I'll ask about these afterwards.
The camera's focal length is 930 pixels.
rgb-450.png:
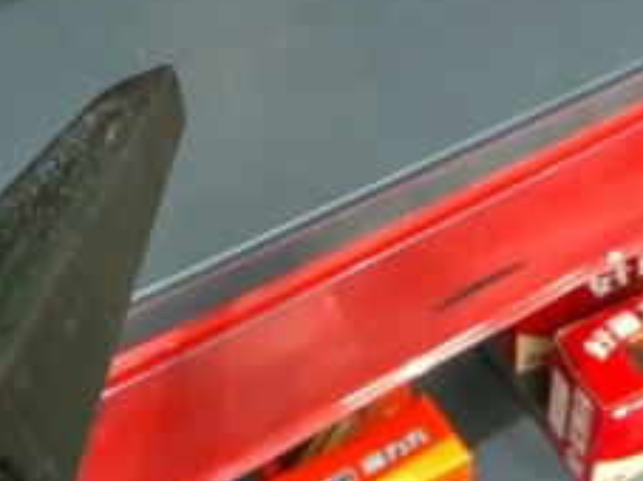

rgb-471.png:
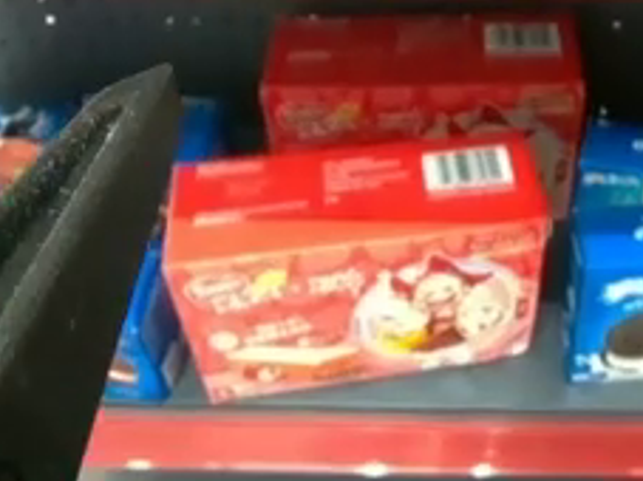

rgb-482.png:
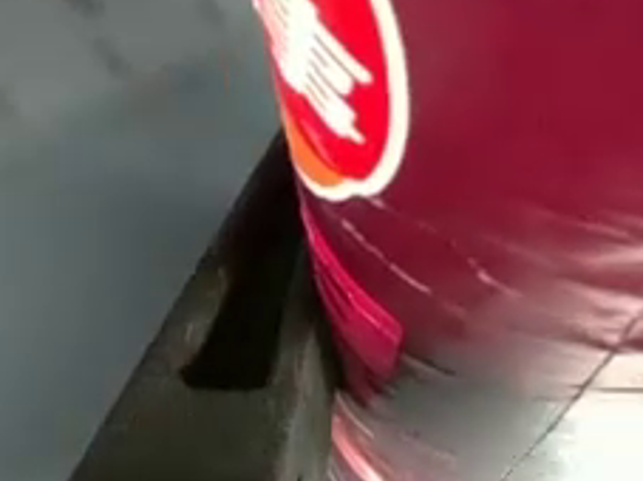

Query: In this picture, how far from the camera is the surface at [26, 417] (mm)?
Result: 182 mm
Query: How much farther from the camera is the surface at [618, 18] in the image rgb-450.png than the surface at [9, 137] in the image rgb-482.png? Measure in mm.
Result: 60 mm
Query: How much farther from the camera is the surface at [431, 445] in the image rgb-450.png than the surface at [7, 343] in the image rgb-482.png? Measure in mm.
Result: 247 mm
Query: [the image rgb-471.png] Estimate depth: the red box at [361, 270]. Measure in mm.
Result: 567 mm
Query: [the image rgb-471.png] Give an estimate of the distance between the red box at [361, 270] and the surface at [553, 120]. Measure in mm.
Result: 186 mm
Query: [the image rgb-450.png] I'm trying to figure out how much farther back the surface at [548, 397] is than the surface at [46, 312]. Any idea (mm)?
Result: 485 mm
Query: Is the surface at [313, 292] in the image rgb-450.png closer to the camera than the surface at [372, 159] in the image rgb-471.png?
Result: Yes
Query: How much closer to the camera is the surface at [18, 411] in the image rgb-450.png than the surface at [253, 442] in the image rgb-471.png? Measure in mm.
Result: 587 mm
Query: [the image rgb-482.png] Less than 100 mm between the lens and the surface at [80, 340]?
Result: No
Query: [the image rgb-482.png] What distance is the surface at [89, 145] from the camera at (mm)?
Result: 193 mm
